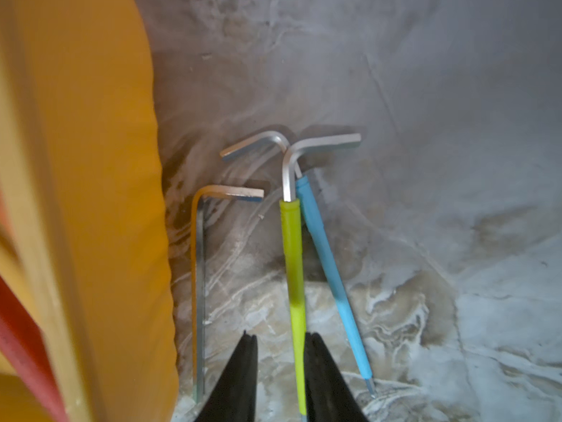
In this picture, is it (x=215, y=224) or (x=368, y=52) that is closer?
(x=368, y=52)

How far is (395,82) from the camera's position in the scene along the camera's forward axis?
0.090 meters

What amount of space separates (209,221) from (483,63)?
122mm

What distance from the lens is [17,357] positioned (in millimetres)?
109

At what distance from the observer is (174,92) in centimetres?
9.5

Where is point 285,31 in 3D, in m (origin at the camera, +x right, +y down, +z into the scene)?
(0.002, -0.061, 0.087)

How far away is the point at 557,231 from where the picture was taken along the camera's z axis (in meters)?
0.104

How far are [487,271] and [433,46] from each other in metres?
0.095

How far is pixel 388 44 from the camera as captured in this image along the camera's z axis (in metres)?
0.086

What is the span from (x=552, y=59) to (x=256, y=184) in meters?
0.117

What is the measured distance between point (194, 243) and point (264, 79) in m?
0.072

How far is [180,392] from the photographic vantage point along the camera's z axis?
0.488 feet

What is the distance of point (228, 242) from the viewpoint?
11.5cm

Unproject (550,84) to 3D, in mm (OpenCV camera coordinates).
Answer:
(99, -43, 87)

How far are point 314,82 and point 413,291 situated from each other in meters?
0.101

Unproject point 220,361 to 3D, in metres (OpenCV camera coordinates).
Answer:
(-0.035, 0.081, 0.139)

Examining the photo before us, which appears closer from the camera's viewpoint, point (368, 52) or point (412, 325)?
point (368, 52)

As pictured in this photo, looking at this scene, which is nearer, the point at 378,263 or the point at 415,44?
the point at 415,44

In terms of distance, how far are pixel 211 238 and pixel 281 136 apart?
5.5 centimetres

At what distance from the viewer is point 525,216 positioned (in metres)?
0.103

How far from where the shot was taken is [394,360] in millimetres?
132
